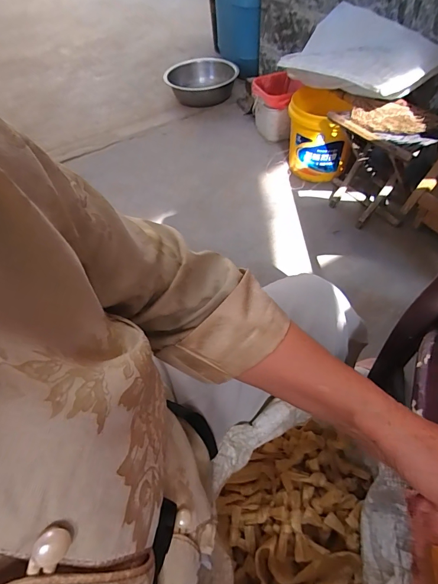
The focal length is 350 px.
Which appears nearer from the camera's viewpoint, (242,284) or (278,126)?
(242,284)

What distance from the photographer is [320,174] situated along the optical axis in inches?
53.55

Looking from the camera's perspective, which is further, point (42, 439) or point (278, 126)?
point (278, 126)

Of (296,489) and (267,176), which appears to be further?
(267,176)

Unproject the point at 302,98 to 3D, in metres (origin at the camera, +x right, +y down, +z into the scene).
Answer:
(0.315, -0.729, 1.292)

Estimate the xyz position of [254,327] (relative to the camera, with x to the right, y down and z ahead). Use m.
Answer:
(0.030, 0.029, 0.295)

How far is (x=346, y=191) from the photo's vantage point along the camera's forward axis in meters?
1.27

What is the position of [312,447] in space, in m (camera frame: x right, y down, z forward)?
(0.150, 0.246, 0.565)

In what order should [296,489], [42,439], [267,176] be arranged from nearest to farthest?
[42,439], [296,489], [267,176]

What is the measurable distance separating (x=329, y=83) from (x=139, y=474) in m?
1.31

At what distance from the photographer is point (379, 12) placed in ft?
3.73

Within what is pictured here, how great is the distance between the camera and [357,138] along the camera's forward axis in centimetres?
110.2

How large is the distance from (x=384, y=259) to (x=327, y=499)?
79.2 centimetres

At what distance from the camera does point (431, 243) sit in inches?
42.80

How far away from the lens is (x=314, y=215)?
1.26 metres

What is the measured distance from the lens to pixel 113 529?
144 millimetres

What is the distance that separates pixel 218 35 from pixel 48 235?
2419 mm

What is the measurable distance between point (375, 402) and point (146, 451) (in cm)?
18.8

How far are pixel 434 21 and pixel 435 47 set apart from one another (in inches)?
4.57

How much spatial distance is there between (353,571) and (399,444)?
1.041 feet

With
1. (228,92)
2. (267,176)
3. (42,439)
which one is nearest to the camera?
(42,439)

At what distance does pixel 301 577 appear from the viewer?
46.8cm

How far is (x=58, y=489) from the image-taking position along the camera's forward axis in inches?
5.12
